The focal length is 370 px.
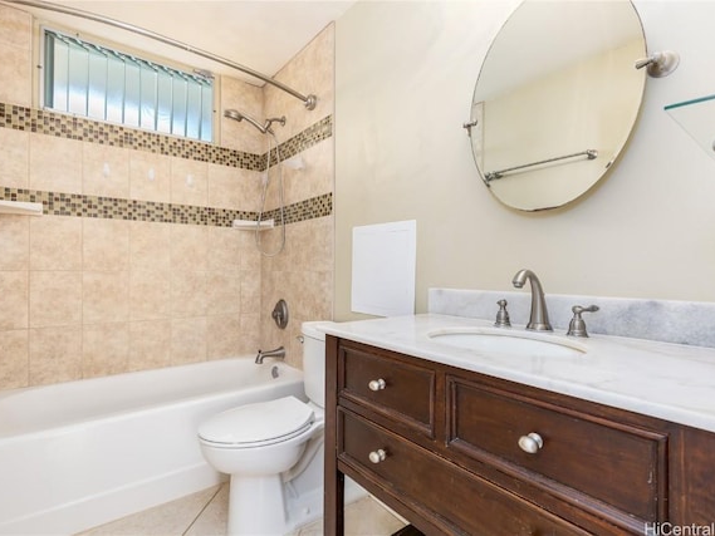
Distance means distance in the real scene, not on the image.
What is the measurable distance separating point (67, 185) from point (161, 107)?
78 centimetres

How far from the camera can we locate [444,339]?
1.12m

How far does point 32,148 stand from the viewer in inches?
78.9

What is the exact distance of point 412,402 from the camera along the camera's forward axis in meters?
0.88

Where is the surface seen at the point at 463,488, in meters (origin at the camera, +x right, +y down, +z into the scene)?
(0.22, 0.45, 0.78)

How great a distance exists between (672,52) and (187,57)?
8.39ft

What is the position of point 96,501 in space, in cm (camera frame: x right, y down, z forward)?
(-115, 102, 160)

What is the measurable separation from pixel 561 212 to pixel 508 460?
30.3 inches

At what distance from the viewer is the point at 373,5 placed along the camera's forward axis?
1.84 m

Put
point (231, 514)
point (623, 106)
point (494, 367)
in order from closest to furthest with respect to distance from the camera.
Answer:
1. point (494, 367)
2. point (623, 106)
3. point (231, 514)

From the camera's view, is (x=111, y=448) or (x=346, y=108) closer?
(x=111, y=448)

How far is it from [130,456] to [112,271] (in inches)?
43.9

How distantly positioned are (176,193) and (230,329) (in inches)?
40.2

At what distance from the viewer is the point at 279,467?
1505 millimetres

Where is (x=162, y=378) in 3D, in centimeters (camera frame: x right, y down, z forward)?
(-127, 72, 238)

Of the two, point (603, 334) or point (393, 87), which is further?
point (393, 87)

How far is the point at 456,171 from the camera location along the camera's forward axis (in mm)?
1450

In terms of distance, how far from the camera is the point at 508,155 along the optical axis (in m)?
1.28

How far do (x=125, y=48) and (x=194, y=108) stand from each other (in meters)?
0.50

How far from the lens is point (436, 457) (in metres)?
0.83

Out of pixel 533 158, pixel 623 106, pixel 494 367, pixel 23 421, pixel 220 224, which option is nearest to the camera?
pixel 494 367

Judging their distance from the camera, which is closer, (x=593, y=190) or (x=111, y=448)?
(x=593, y=190)

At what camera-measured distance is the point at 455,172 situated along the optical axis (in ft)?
4.77
